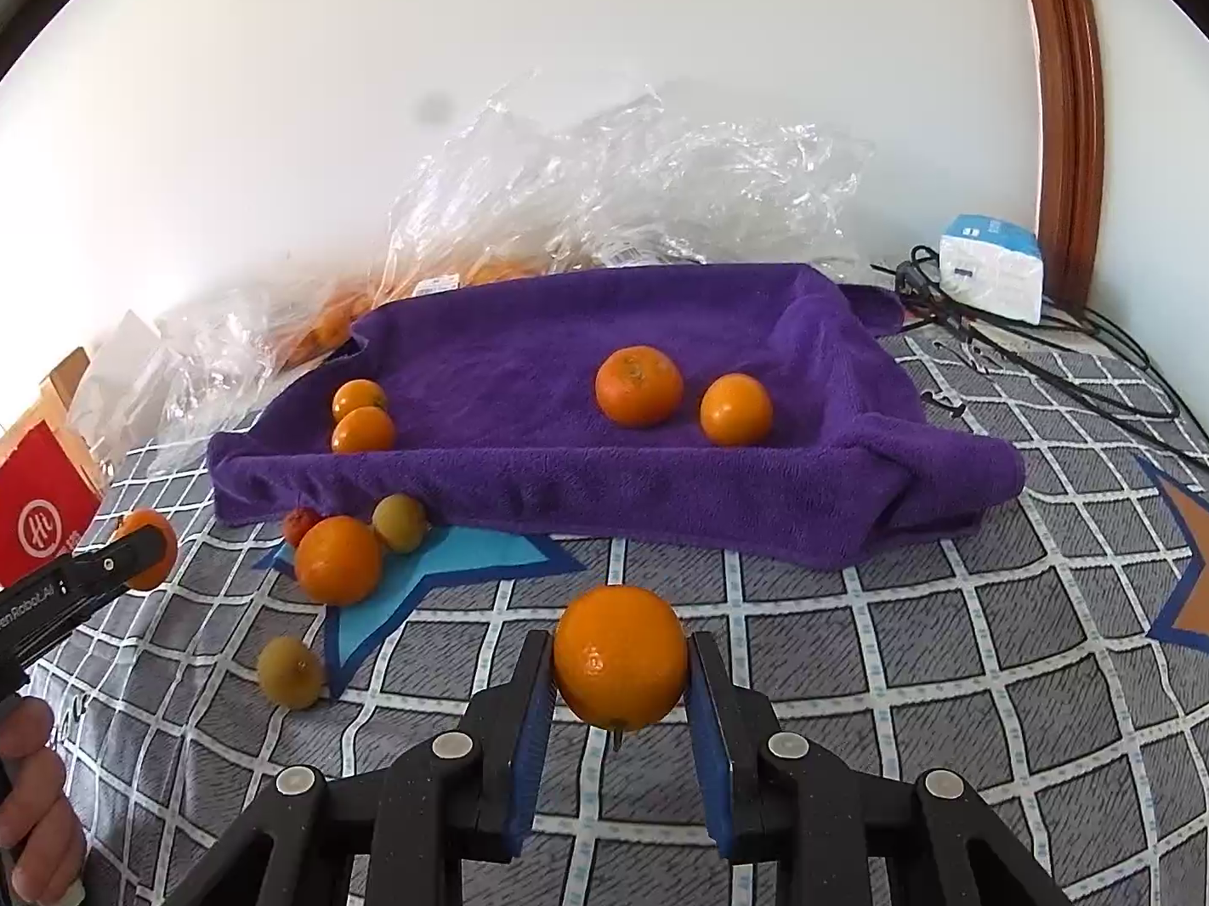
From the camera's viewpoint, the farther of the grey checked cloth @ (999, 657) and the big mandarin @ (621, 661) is the grey checked cloth.
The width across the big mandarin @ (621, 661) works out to 2.8 cm.
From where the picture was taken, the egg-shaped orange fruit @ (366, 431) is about 24.6 cm away.
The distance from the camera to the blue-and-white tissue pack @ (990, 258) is 28.8 cm.
